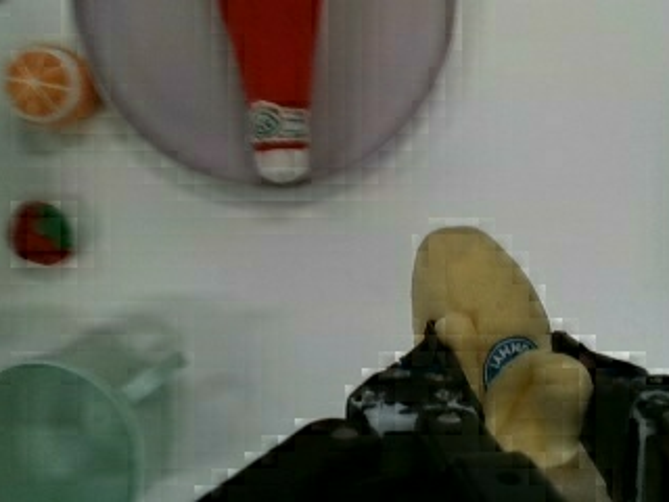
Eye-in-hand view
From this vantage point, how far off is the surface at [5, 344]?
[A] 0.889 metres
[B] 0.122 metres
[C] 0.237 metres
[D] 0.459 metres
[D]
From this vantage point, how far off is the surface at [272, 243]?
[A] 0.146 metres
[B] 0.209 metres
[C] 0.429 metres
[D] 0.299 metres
[C]
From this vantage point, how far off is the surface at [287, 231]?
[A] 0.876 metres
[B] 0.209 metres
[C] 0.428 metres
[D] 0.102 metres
[C]
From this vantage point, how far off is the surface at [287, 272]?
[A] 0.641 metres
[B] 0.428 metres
[B]
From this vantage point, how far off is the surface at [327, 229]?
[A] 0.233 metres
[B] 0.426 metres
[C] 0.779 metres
[B]
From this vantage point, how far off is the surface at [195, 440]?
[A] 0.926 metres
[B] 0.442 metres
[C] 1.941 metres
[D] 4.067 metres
[B]
